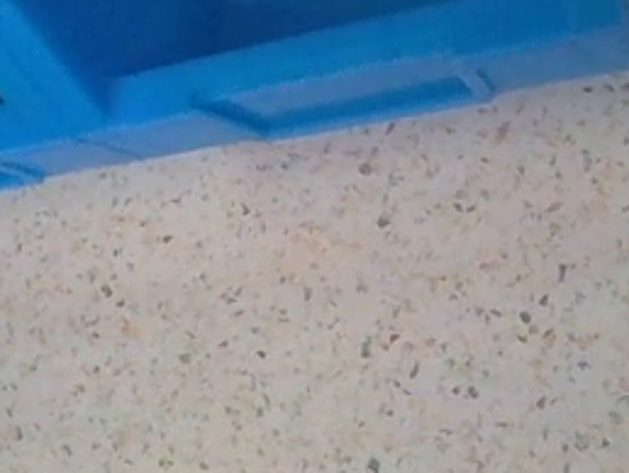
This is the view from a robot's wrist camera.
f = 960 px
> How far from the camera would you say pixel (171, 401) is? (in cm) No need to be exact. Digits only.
31
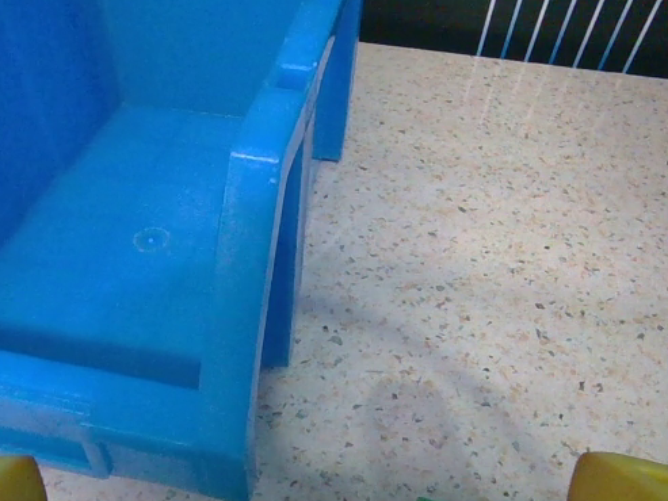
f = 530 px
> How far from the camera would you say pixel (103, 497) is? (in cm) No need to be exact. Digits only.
16
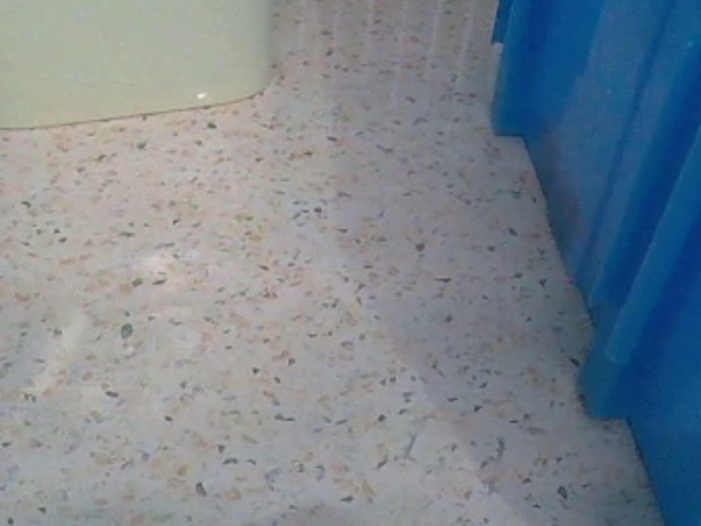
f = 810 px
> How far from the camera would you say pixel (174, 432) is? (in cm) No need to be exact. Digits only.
20
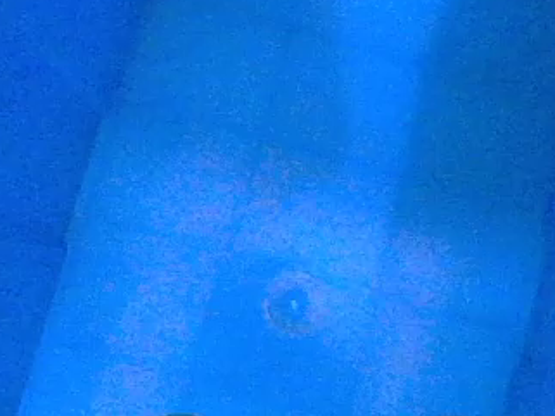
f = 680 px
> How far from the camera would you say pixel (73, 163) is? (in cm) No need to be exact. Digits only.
17
